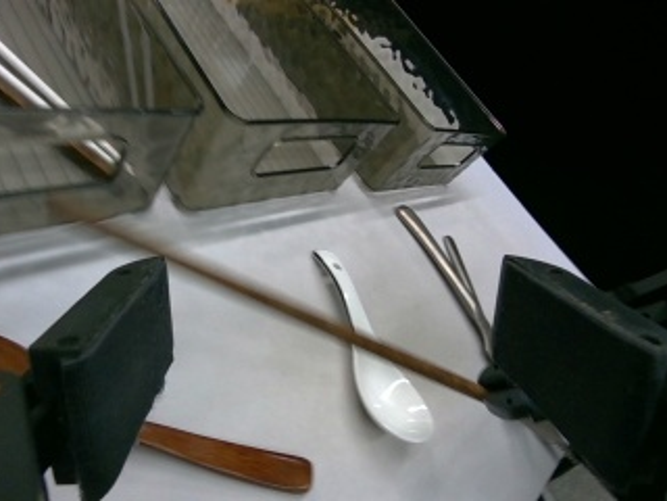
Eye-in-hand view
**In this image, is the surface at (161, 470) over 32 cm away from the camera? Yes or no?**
No

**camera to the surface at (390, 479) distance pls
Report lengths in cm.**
24.2 cm

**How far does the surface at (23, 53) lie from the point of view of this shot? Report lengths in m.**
0.257 m

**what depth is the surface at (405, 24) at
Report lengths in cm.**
50.3 cm

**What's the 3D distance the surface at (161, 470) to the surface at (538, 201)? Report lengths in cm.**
116.6 cm

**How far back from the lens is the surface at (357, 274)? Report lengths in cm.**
32.4 cm

